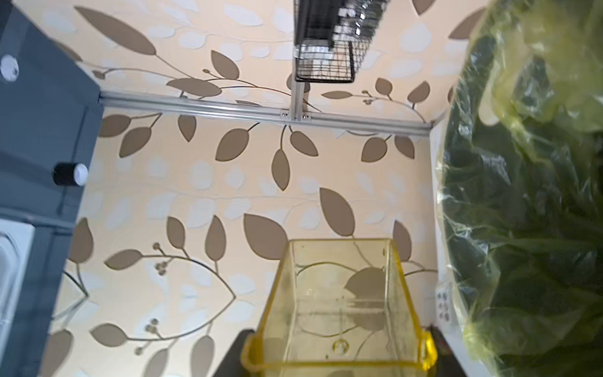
For pixel 415,162 versus pixel 544,275, closer to the camera is pixel 544,275.
Given pixel 340,202 and pixel 374,83, the farther one from the lens is pixel 340,202.
Pixel 588,305 lies at roughly 178 mm from the camera.
As far as I can tell, pixel 488,285 is 200 mm from the camera.
